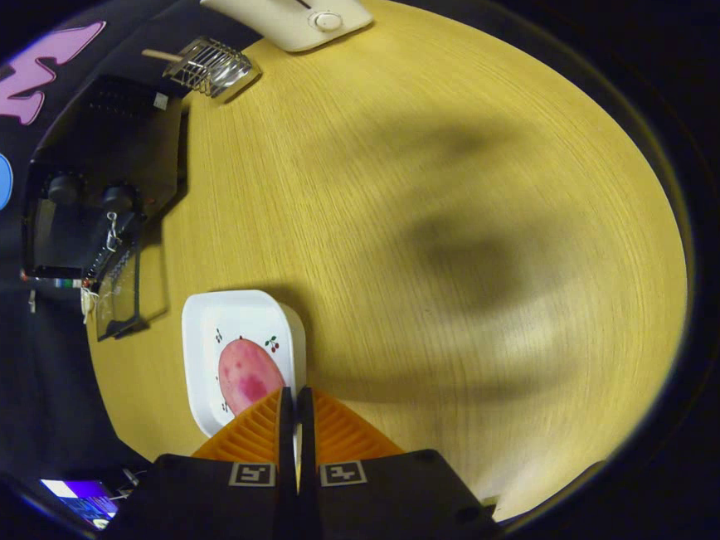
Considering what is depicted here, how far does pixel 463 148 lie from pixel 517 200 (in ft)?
0.170

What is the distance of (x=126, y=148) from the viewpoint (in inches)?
7.36

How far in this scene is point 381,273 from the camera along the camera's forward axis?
0.174 meters

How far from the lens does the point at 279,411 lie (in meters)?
0.109

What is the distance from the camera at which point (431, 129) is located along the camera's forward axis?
0.165 meters

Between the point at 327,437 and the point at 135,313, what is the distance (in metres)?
0.266

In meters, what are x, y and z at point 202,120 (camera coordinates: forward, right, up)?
(0.266, -0.193, 0.237)

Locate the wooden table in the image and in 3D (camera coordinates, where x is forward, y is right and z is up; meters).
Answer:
[425,221], at (0.165, 0.042, 0.034)

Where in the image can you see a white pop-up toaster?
[293, 10]

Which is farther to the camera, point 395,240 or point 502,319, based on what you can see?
point 395,240

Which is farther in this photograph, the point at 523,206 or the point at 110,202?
the point at 110,202

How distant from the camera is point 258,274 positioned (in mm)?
210

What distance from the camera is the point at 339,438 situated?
0.089 m

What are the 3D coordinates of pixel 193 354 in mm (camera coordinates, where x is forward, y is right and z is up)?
(203, -148, -89)

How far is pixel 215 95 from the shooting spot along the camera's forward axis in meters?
0.238

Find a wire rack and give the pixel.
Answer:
(210, 65)

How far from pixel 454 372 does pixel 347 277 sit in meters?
0.100

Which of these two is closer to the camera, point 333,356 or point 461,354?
point 461,354

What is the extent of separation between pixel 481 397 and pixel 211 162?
347 mm

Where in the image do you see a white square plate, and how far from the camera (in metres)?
[226, 317], 0.201 metres

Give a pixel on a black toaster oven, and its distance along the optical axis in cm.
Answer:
[103, 172], 16.2 cm

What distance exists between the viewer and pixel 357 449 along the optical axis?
81mm
